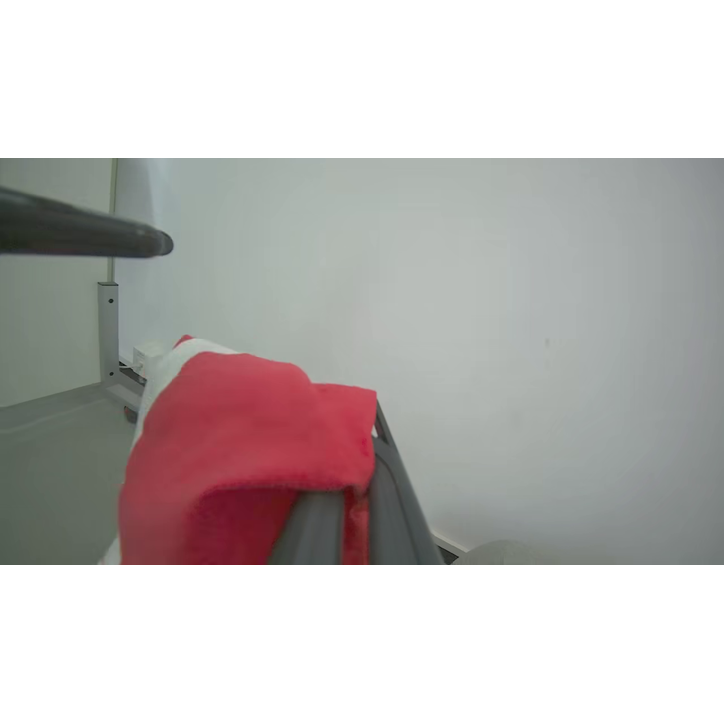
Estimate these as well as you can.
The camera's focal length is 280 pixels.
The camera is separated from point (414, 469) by 67.6 centimetres.
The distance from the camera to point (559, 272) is 46.9 centimetres.
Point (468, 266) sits 52.0 centimetres from the camera.
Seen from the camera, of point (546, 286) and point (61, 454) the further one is point (61, 454).
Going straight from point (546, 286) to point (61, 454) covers 114.1 centimetres.
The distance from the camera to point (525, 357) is 52.3 centimetres.
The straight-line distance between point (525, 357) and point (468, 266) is 20.6 centimetres.
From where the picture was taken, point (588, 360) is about 48.6 centimetres away.
